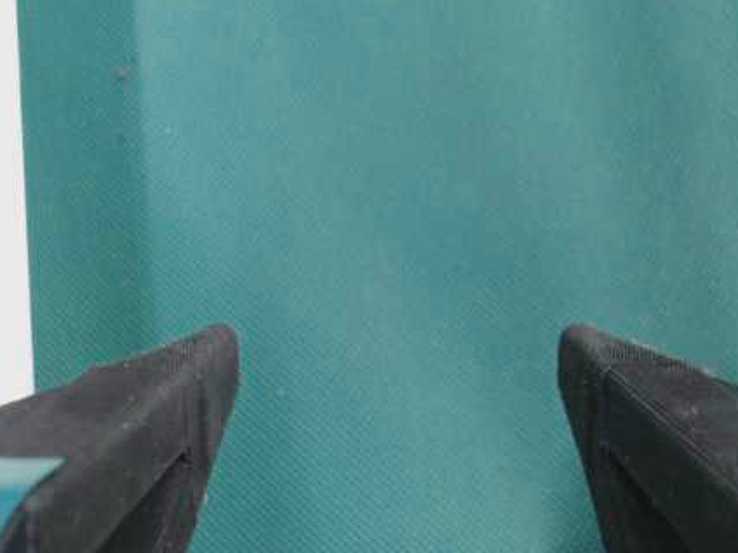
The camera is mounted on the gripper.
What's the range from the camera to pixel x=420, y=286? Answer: Approximately 245 millimetres.
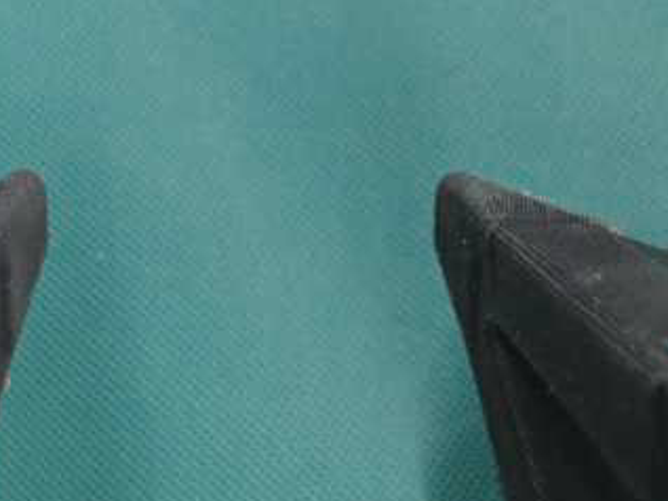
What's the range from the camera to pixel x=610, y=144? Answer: Approximately 242 millimetres.
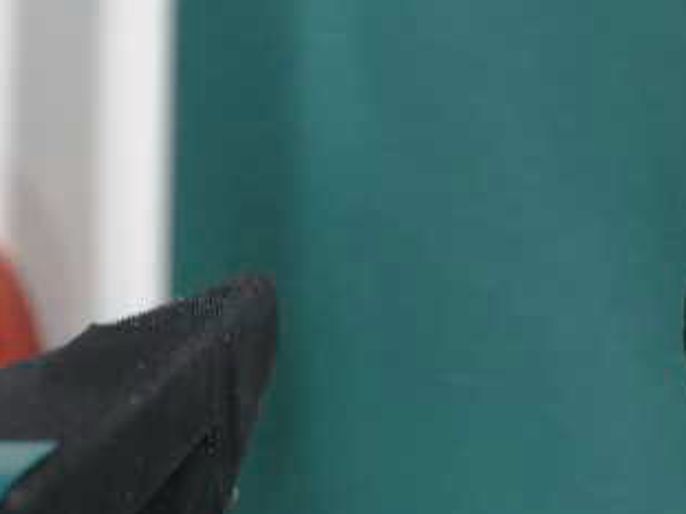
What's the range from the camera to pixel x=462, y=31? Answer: Approximately 254 millimetres.
